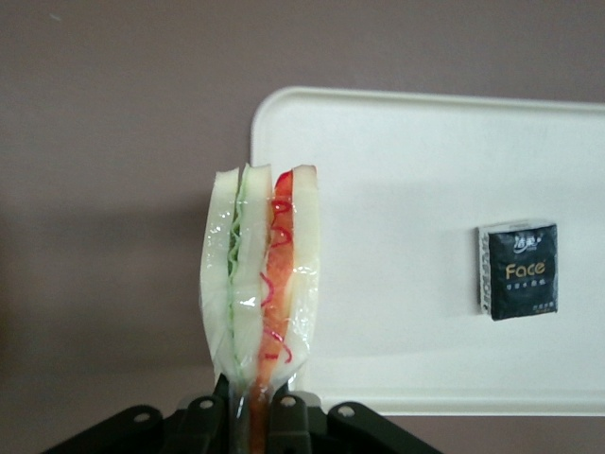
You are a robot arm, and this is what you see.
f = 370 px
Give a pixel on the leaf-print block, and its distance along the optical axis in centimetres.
leaf-print block not found
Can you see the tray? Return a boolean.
true
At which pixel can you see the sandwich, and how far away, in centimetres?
[260, 285], 12.5 centimetres
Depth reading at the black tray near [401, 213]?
not visible
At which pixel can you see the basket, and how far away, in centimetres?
no basket in this image
